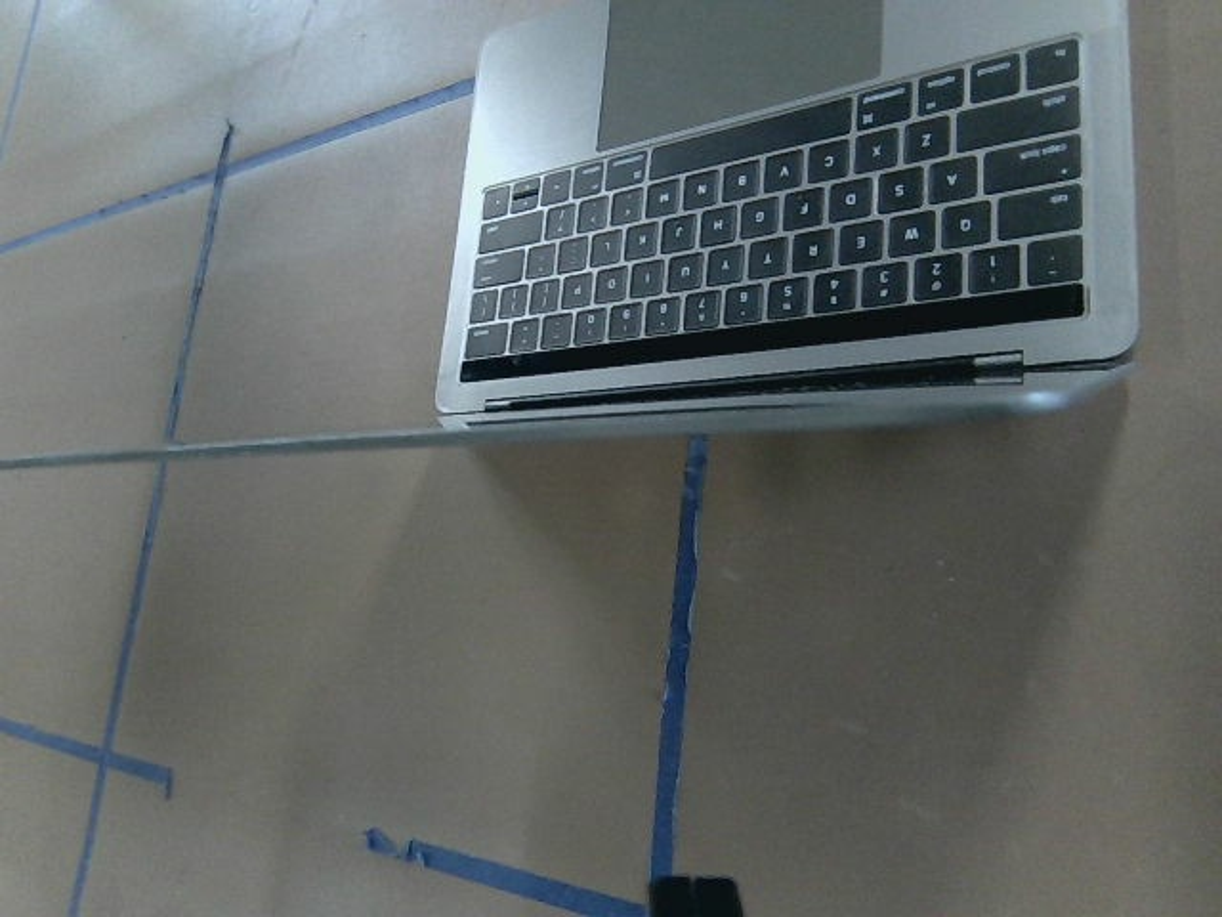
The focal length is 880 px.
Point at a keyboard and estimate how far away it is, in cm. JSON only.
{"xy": [909, 205], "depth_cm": 32.9}
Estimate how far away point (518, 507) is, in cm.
41.2
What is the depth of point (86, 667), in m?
0.584
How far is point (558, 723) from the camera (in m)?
0.375
